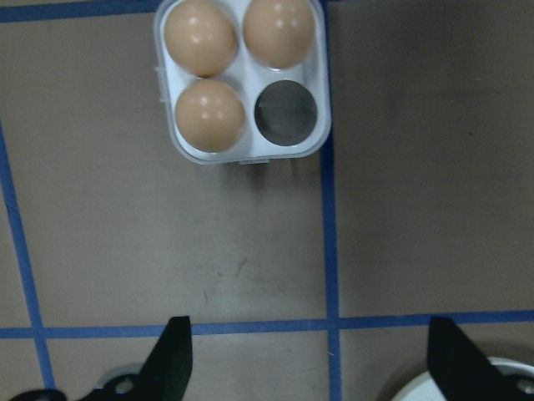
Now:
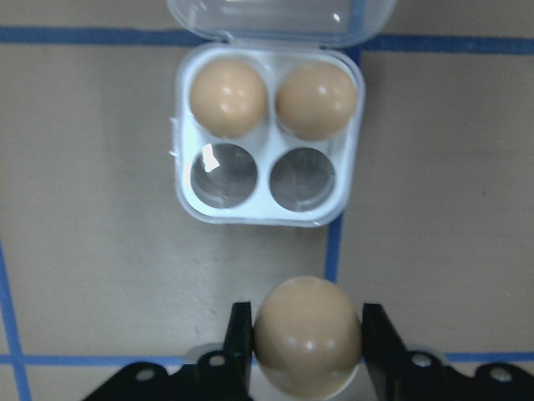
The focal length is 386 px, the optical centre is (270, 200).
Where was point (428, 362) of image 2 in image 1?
on the gripper
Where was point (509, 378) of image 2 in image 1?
on the gripper
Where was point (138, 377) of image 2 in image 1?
on the gripper
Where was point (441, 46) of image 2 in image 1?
out of view
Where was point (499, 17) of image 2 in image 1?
out of view
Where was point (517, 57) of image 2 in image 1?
out of view
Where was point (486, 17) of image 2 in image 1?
out of view
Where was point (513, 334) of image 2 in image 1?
out of view
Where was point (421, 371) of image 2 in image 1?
on the gripper
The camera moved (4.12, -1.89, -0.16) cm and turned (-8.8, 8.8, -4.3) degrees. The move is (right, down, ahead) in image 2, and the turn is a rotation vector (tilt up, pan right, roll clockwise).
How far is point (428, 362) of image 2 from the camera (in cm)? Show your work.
Match in image 1: it moves with the camera, so can't triangulate
Depth ≈ 10.5 cm
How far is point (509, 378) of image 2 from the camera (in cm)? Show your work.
Match in image 1: it moves with the camera, so can't triangulate
Depth ≈ 9.8 cm
